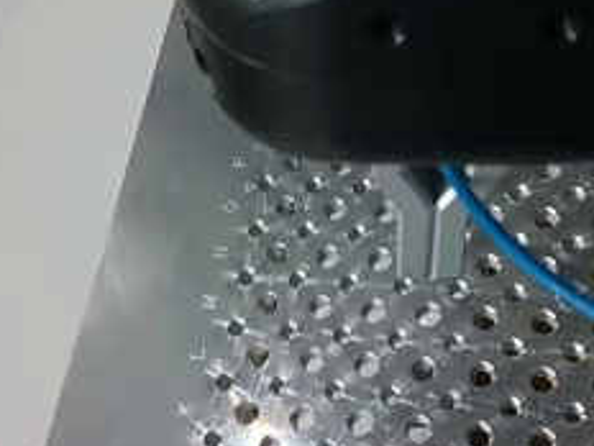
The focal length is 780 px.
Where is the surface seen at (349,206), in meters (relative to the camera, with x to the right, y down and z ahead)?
(0.021, -0.007, 0.308)

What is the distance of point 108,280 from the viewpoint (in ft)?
1.04

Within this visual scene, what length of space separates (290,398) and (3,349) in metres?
0.12

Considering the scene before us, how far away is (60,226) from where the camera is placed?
341 mm

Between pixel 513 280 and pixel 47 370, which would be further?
pixel 47 370

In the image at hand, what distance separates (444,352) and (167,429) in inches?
4.00

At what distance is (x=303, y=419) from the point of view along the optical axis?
0.894ft

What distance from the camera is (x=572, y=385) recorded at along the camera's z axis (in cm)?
25.5

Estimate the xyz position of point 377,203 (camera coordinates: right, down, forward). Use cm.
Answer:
(3.2, -0.8, 30.4)

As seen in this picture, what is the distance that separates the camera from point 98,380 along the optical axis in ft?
0.98

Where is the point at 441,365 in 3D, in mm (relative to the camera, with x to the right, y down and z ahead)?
(50, 50, 269)

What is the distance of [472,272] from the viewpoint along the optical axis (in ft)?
0.92

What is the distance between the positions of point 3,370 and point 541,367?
0.668ft

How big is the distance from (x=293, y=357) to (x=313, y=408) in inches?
0.81

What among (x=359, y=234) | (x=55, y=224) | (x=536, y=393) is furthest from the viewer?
(x=55, y=224)

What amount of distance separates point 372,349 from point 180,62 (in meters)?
0.17

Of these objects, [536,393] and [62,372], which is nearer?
[536,393]

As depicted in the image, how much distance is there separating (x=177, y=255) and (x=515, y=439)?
0.480ft

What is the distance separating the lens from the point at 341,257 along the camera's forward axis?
0.30m

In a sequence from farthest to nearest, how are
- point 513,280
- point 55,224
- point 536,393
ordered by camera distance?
point 55,224
point 513,280
point 536,393

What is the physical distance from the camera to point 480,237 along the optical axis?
0.940 ft

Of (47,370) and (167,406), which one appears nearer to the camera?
(167,406)

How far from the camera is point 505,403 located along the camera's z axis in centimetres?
25.9
